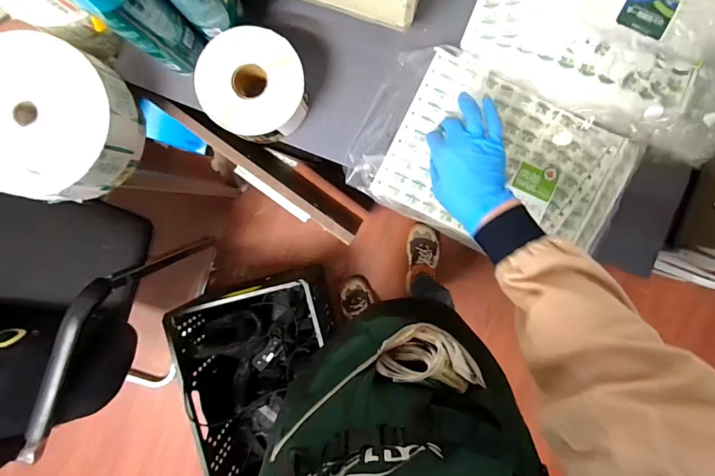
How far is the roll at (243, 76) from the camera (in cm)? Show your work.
Edges: (249, 25), (249, 140)
True size ~ 15.2 cm
Size in the image = 140 - 25 = 115 px
Focal length ~ 400 px
Distance = focal length * true size / size in the image = 400 * 15.2 / 115 = 52.9 cm
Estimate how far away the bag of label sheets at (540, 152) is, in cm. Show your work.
Edges: (372, 102), (608, 223)
True size ~ 36.0 cm
Size in the image = sqrt((608 - 372)**2 + (223 - 102)**2) = 265 px
Distance = focal length * true size / size in the image = 400 * 36.0 / 265 = 54.3 cm
